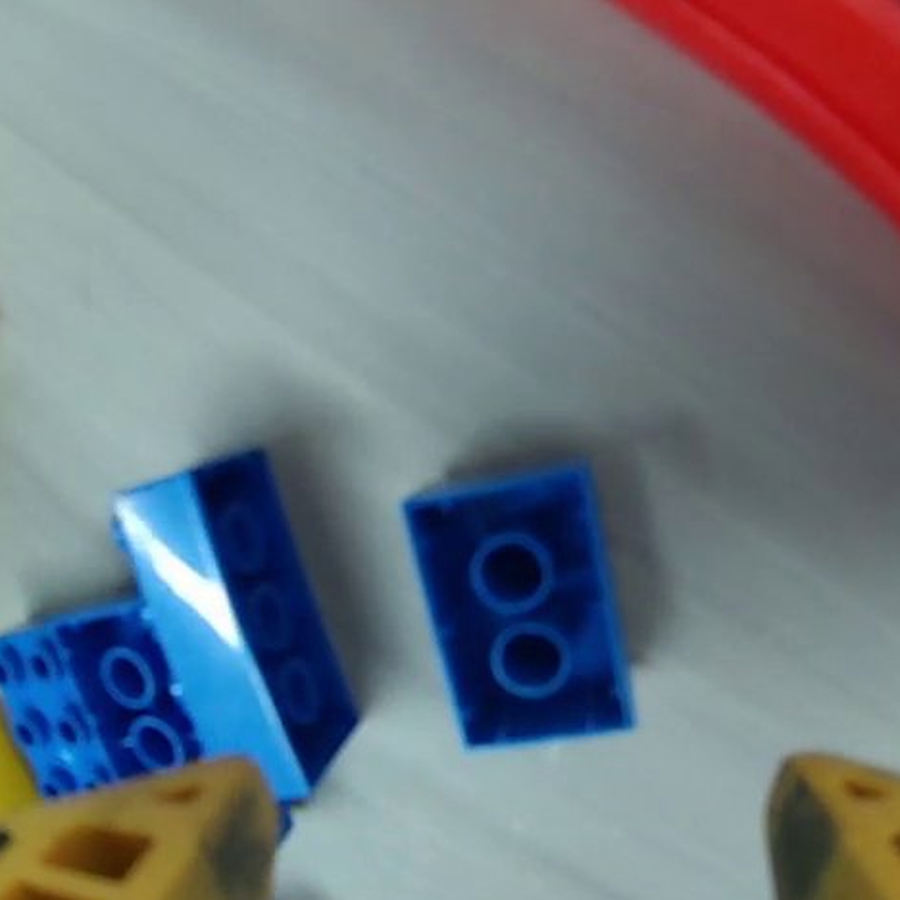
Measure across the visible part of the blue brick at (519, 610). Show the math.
Actual size ≈ 3.1 cm
Endpoints: (432, 627), (612, 593)
Size in the image = √((612 - 432)² + (627 - 593)²) = 183 px
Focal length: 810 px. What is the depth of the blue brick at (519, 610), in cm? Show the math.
Distance = focal length · actual size / size in the image = 810 · 3.1 / 183 = 13.7 cm
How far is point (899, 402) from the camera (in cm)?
14.4
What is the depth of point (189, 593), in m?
0.13
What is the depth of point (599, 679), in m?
0.14
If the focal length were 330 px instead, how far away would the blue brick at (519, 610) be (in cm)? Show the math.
Distance = focal length · actual size / size in the image = 330 · 3.1 / 183 = 5.6 cm
